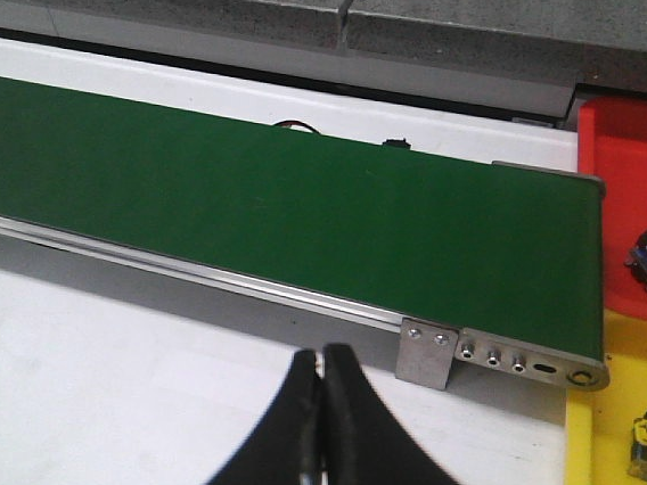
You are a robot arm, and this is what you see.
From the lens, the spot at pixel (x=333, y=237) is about 14.6 inches away.
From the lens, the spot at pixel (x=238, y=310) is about 16.5 inches away.
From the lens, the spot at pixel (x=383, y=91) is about 23.1 inches away.
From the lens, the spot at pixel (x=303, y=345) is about 15.6 inches away.
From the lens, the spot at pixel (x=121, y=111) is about 18.6 inches away.
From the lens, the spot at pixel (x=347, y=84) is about 23.5 inches away.
